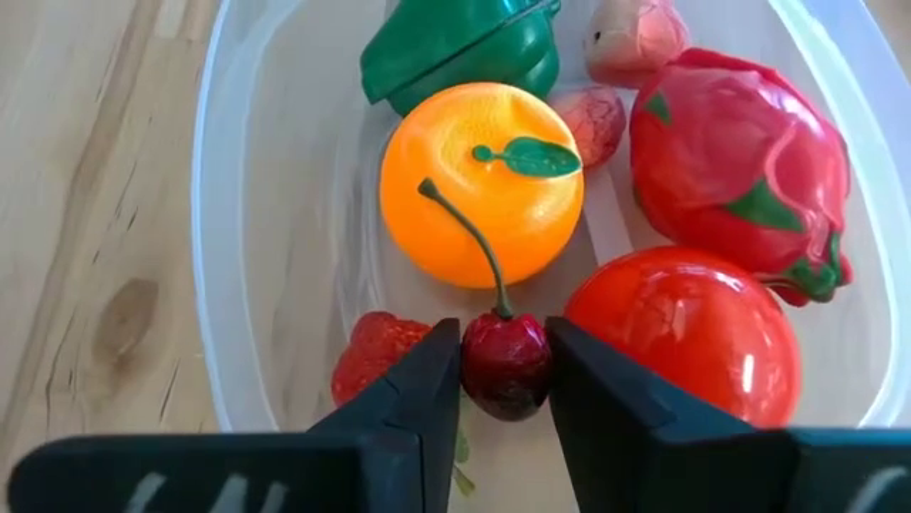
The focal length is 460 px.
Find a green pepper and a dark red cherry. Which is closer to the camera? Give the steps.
Green pepper: at (456, 50), depth ≈ 13.4 cm
Dark red cherry: at (506, 362), depth ≈ 9.2 cm
Comparison: 9.2 < 13.4
Answer: dark red cherry
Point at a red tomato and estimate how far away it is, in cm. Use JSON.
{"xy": [683, 335], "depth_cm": 10.4}
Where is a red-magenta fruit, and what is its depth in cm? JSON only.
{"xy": [740, 158], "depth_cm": 11.2}
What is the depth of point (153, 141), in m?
0.173
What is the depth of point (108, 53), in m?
0.181
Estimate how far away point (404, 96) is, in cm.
14.3
